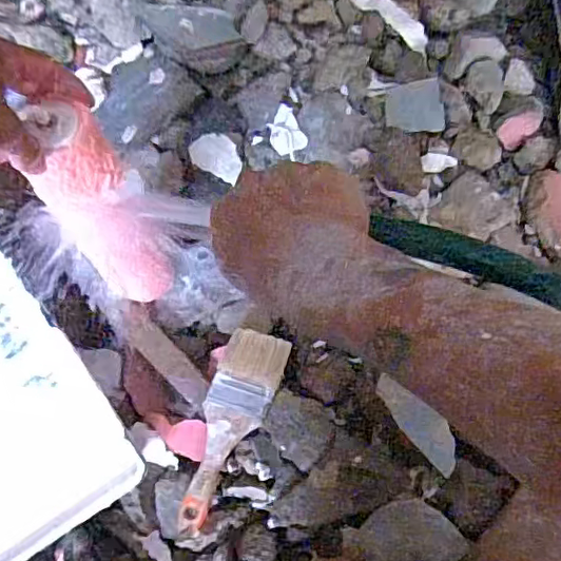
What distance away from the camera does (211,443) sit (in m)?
0.55

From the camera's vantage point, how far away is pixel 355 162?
68.0 cm

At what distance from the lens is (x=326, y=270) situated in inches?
10.81

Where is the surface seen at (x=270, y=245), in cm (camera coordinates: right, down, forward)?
(-0.4, -1.6, 30.1)

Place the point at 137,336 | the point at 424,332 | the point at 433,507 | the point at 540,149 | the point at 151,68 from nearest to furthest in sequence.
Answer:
the point at 424,332, the point at 433,507, the point at 137,336, the point at 540,149, the point at 151,68

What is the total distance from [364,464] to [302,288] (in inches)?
12.94

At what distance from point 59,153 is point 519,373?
1.152 ft

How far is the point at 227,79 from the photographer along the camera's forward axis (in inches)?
28.66

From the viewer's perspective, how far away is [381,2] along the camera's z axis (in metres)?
0.74

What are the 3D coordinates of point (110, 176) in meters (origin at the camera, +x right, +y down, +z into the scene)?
(-0.124, -0.074, 0.473)

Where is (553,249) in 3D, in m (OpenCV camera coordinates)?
(0.294, -0.034, 0.625)

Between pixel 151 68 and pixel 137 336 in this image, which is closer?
pixel 137 336

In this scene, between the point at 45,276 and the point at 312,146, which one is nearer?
the point at 45,276

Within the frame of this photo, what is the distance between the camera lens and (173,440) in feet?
1.95

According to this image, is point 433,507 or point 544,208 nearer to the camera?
point 433,507

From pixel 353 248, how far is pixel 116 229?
11.23 inches

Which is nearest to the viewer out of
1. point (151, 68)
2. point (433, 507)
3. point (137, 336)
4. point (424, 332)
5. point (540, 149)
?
point (424, 332)

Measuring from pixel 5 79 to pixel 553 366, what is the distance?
14.32 inches

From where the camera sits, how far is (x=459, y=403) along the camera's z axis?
0.22m

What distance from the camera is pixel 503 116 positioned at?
695 mm

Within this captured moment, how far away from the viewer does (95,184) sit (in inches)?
18.33

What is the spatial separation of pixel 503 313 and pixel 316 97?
54.3 centimetres

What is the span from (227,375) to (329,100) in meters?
0.34
